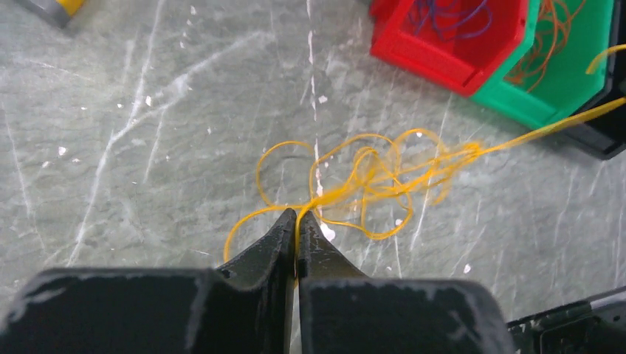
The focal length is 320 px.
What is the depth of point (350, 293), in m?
0.033
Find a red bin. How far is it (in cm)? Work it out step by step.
Pixel: (457, 60)
Endpoints: (371, 48), (515, 48)
Span in pixels = 515 - 371 = 144 px
True span ~ 13.1 cm
Depth = focal length * true span / span in pixels = 320 * 13.1 / 144 = 29.1 cm
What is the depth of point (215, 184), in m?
0.257
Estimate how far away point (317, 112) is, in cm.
29.1
